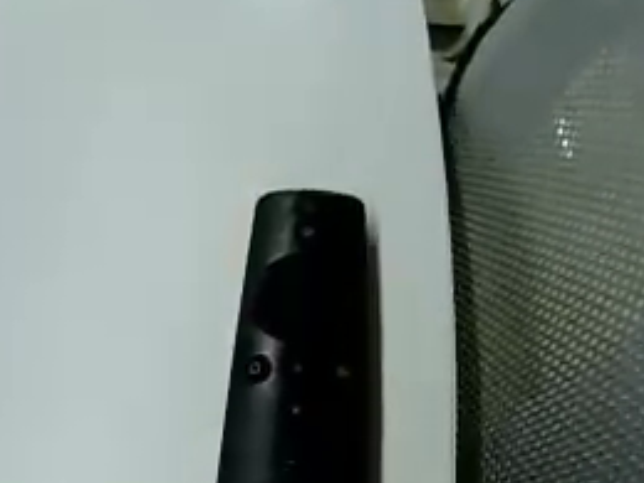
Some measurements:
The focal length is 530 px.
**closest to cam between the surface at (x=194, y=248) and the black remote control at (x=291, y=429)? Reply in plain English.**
The nearer one is the black remote control at (x=291, y=429).

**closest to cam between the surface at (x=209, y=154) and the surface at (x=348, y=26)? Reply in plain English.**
The nearer one is the surface at (x=209, y=154).

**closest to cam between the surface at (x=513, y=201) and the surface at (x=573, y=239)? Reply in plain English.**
The nearer one is the surface at (x=573, y=239).

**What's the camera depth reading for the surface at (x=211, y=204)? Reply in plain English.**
0.187 m, roughly.

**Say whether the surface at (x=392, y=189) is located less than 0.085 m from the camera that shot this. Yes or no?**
no

